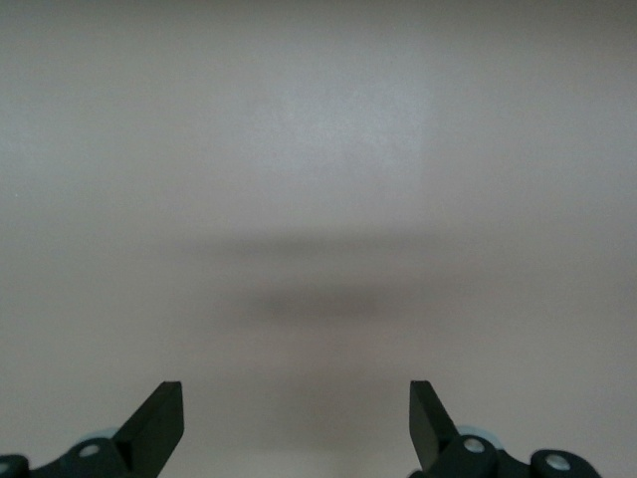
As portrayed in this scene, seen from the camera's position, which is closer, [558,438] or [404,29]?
[404,29]

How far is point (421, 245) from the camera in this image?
1.713ft

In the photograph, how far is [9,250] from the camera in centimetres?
53.4

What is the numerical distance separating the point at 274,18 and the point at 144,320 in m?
0.44

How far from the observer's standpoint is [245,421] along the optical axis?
0.57 metres

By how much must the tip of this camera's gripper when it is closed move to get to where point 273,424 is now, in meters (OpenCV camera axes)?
(-0.062, 0.209, 0.409)

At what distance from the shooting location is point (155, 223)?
52.2cm

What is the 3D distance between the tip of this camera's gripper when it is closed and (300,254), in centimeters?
36.7

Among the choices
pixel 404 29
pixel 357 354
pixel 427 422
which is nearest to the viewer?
pixel 427 422

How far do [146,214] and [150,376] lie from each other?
0.24 metres

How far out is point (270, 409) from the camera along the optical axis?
1.869ft

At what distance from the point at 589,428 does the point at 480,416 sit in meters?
0.16

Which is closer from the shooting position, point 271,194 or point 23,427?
point 271,194

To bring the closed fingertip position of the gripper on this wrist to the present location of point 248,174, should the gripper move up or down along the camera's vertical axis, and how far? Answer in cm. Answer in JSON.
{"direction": "up", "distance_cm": 15.3}

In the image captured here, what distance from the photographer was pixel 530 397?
1.838 ft

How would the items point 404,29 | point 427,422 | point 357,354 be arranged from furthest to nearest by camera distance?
point 357,354, point 404,29, point 427,422

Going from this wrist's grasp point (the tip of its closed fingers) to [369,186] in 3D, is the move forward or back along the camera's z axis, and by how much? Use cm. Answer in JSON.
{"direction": "forward", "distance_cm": 34.5}

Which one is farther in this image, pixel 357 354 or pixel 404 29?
pixel 357 354

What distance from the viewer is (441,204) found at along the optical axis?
511 mm

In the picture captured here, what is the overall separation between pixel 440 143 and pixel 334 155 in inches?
5.39

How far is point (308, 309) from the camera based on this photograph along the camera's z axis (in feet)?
1.78

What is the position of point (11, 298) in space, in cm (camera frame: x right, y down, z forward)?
(-44.3, 7.8, 54.6)

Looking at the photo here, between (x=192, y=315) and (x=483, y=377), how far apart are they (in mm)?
428

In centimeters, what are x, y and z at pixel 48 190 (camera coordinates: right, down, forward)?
(-37.1, -7.1, 51.8)

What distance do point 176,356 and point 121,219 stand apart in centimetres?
20.8

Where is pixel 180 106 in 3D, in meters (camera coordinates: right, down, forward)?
(-0.182, -0.177, 0.494)

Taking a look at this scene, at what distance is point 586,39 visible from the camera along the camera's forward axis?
0.47 meters
